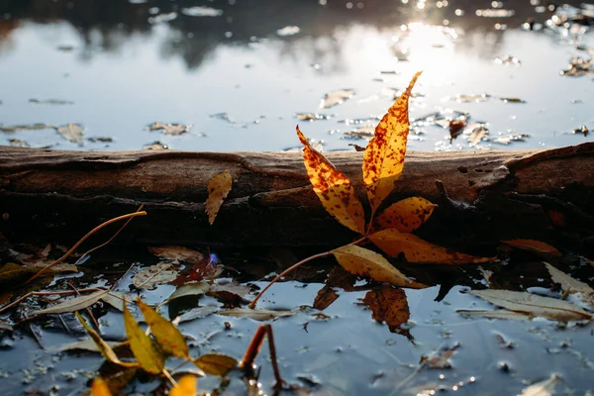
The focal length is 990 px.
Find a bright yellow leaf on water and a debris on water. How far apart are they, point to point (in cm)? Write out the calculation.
Bright yellow leaf on water: pixel (387, 149), depth ≈ 68.6 cm
Debris on water: pixel (50, 101), depth ≈ 125.6 cm
Gap across the image ≈ 38.5 cm
Depth gap = 125.6 - 68.6 = 57.0 cm
Total distance = √(gap across the image² + depth gap²) = √(38.5² + 57.0²) = 68.8 cm
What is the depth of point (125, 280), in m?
0.726
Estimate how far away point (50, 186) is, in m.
0.761
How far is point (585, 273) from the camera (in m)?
0.708
